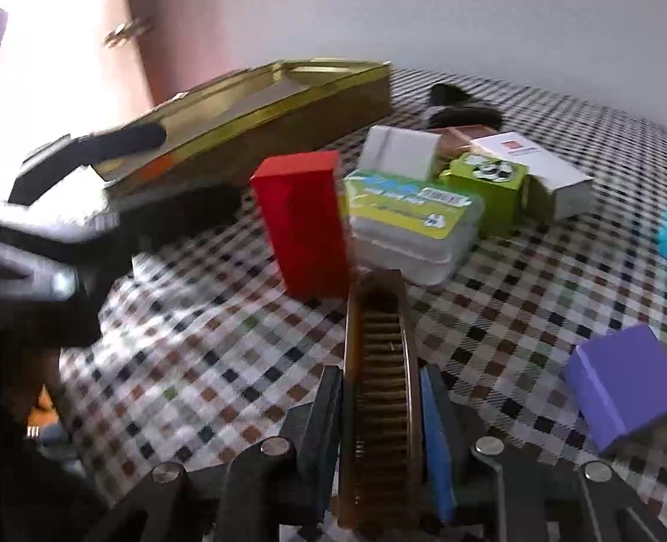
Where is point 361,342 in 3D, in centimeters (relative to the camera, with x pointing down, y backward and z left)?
(2.5, -12.3, -0.9)

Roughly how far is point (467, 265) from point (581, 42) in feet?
1.37

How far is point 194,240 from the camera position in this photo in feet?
0.75

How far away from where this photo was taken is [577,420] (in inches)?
4.04

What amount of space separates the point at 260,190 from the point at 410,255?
0.07 meters

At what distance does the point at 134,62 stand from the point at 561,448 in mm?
1170

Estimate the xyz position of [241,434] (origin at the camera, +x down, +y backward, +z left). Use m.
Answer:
(0.061, -0.125, 0.036)

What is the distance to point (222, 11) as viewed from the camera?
2.202ft

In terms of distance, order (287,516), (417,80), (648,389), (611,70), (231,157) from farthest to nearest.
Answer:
(417,80)
(611,70)
(231,157)
(648,389)
(287,516)

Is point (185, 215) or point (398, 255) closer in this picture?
point (185, 215)

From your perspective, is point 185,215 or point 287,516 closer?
point 287,516

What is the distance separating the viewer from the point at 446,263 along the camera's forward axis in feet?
0.53

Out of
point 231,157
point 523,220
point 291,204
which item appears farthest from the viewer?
point 231,157

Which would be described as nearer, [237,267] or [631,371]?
[631,371]

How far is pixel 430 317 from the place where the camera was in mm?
152

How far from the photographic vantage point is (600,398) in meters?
0.09

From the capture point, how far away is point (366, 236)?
17.6cm

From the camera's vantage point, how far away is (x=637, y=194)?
0.649 feet

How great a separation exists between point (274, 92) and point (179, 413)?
1.350ft

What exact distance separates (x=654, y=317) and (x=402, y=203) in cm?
14.1

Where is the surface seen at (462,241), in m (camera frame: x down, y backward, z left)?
(-0.014, -0.163, -0.060)

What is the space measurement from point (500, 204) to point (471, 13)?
414 mm

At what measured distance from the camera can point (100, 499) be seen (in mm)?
106
